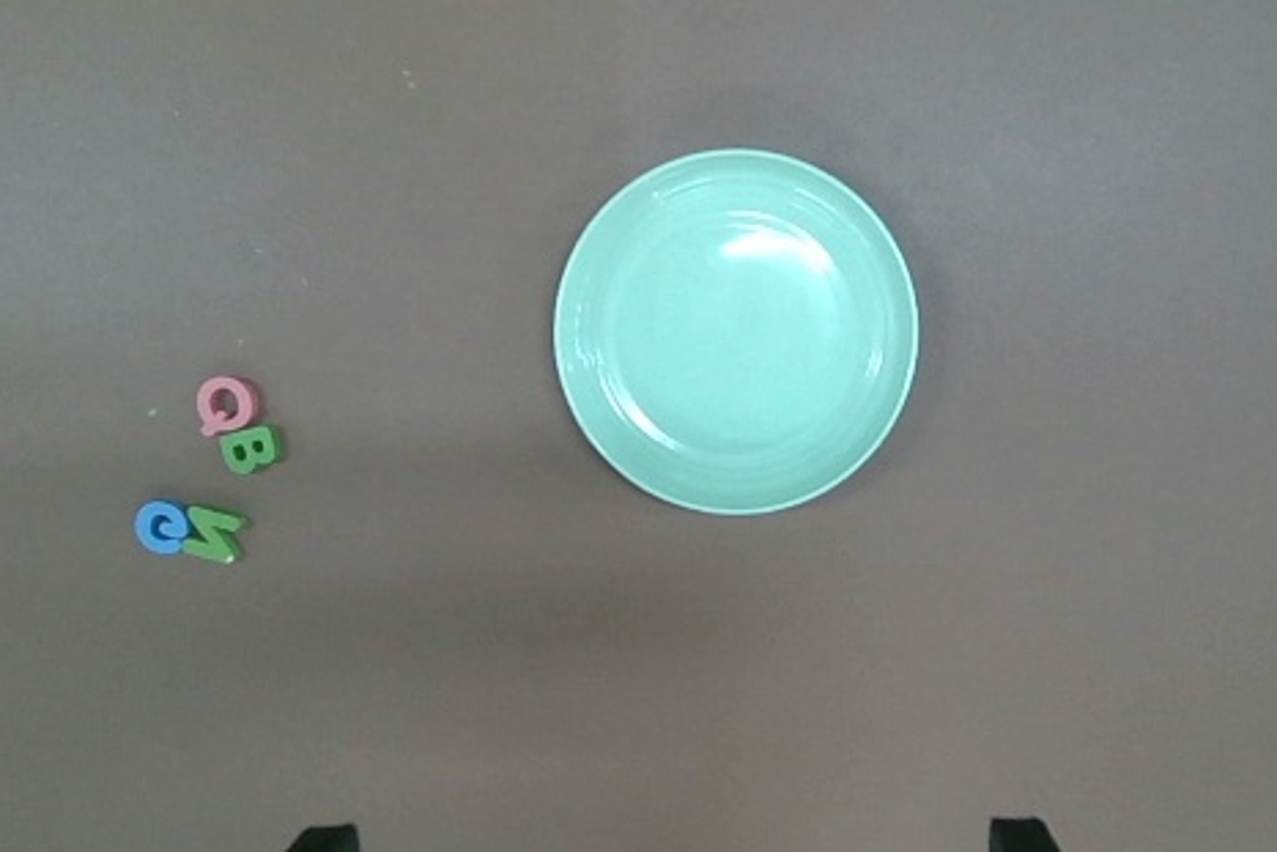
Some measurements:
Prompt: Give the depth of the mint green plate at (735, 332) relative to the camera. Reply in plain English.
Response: The estimated depth of the mint green plate at (735, 332) from the camera is 23.6 inches.

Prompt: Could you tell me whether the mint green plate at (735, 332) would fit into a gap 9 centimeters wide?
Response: No

